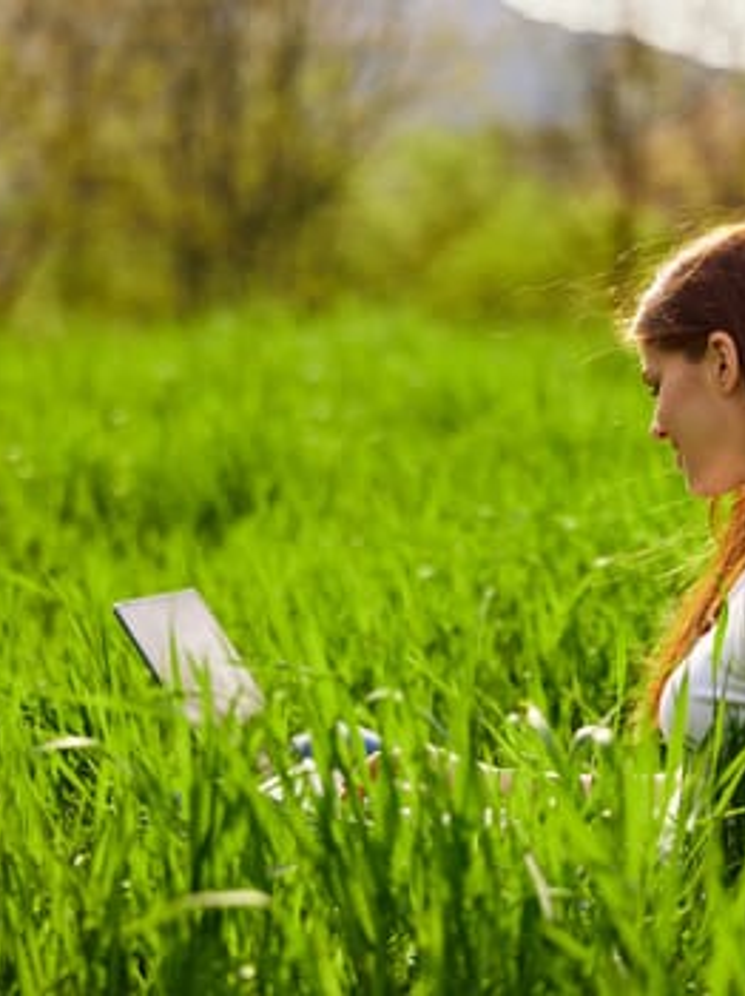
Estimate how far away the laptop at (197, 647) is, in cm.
283.0
